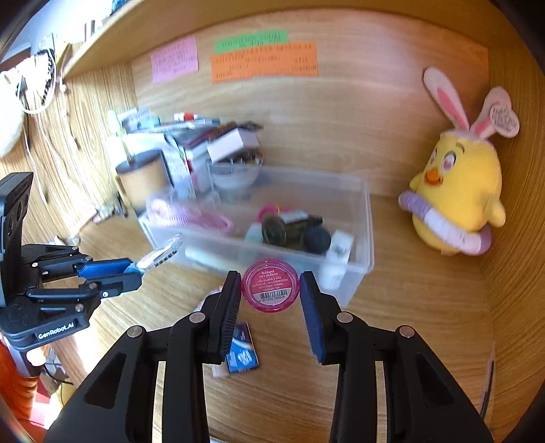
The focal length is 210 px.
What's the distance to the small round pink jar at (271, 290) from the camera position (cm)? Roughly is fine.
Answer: 12 centimetres
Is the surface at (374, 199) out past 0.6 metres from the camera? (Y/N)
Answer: N
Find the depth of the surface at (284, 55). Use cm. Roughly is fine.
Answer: 27 centimetres
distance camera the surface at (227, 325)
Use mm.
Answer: 77 millimetres
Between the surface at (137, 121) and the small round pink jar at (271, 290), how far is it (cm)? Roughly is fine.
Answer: 50 centimetres
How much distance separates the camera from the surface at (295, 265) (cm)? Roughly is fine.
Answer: 18 centimetres
